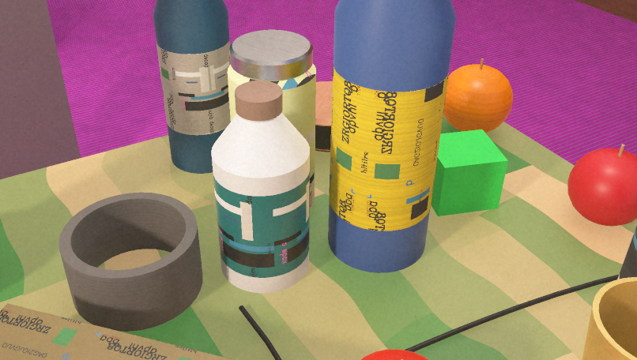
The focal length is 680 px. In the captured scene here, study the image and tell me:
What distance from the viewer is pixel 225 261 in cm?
48.3

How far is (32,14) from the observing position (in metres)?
1.66

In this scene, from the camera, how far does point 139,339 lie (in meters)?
0.39

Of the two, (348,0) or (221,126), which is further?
(221,126)

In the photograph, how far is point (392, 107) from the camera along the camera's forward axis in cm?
42.2

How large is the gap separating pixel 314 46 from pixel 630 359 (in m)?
2.65

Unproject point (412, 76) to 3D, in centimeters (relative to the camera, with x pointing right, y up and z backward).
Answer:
(5.7, 6.3, -41.1)

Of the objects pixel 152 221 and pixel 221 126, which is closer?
pixel 152 221

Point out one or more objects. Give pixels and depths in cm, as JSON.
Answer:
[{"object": "block", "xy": [467, 174], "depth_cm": 54.0}, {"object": "bottle", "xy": [261, 193], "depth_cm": 43.2}]

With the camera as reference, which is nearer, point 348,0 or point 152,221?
point 348,0

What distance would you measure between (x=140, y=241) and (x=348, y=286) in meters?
0.16

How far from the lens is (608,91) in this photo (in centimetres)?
257.1

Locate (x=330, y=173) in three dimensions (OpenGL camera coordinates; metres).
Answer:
(0.009, 0.005, -0.489)

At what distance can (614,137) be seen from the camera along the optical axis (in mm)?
2295

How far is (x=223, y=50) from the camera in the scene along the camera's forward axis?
553 mm

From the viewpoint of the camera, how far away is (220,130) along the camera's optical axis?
0.59 metres

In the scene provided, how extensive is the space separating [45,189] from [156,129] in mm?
1754

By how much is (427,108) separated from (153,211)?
0.21m
